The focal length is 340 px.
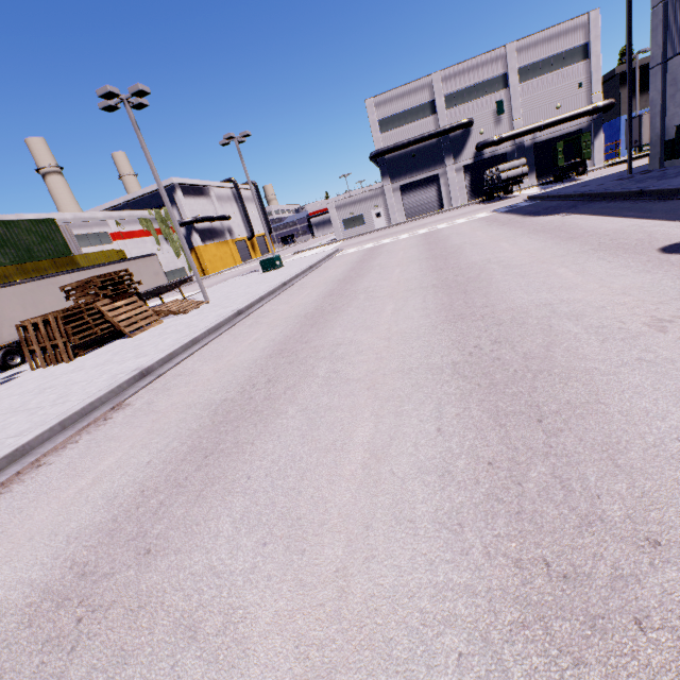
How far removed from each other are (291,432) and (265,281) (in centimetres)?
1749

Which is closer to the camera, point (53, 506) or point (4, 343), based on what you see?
point (53, 506)

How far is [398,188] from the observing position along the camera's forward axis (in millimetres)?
44719

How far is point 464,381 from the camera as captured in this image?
4199 millimetres

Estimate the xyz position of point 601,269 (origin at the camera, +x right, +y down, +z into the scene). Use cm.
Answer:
(514, -139, 667)

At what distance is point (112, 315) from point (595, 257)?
16.1m

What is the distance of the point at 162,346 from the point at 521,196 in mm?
34063

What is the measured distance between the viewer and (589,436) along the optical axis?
287 centimetres

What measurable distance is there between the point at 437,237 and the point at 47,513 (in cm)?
1947

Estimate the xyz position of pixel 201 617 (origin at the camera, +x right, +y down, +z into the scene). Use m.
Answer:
(-0.95, 1.90, 2.32)

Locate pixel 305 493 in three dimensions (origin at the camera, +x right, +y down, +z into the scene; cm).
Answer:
(-32, 143, 316)

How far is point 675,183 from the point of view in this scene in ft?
40.4

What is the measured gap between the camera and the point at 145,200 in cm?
5675

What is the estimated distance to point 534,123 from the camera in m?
38.4

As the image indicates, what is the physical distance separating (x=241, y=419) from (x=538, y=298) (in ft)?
18.1

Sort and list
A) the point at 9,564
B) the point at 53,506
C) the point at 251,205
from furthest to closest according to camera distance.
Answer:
the point at 251,205 → the point at 53,506 → the point at 9,564

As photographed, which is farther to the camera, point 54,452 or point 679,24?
point 679,24

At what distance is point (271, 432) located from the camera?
434 centimetres

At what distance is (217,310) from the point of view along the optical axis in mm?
14234

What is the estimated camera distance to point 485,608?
1.92 metres

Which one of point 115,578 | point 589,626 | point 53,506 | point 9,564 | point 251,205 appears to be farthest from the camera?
point 251,205

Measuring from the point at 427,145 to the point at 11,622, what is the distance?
1949 inches

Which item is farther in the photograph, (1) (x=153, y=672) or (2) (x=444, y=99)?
(2) (x=444, y=99)
